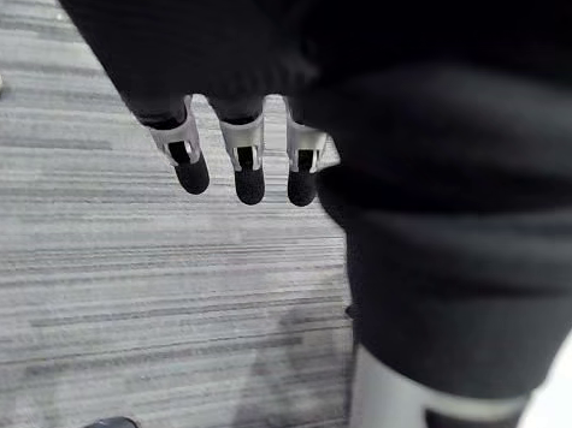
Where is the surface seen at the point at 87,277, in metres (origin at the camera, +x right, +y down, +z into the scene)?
(-0.300, 0.095, 0.521)

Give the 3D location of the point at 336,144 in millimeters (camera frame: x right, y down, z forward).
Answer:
(9, -13, 71)

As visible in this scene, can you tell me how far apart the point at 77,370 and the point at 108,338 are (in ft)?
0.186

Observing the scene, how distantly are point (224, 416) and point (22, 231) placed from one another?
1.351ft

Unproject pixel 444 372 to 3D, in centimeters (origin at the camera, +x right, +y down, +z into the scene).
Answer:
(3.0, 3.0, 6.9)

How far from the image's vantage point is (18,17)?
72.4 centimetres

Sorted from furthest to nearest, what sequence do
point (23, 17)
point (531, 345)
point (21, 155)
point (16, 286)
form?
point (23, 17)
point (21, 155)
point (16, 286)
point (531, 345)

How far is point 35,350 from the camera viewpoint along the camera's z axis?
457 millimetres

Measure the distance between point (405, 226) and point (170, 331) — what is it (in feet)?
1.714

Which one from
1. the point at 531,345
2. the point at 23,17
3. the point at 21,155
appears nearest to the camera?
the point at 531,345

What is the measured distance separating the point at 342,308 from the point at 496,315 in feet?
1.869

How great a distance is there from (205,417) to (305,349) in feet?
0.592

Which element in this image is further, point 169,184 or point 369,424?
point 169,184

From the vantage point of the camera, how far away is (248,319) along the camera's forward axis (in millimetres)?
559

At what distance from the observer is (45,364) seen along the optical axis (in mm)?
453

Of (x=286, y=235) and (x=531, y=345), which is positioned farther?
(x=286, y=235)

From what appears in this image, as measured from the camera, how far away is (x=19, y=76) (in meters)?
0.658

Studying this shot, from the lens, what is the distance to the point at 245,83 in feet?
0.245

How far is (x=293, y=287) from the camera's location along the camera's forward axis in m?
0.605

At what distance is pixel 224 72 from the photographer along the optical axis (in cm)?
7.3

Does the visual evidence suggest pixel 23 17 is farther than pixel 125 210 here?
Yes

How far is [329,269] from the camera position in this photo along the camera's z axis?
0.641m

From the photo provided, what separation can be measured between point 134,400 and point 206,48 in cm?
52.4
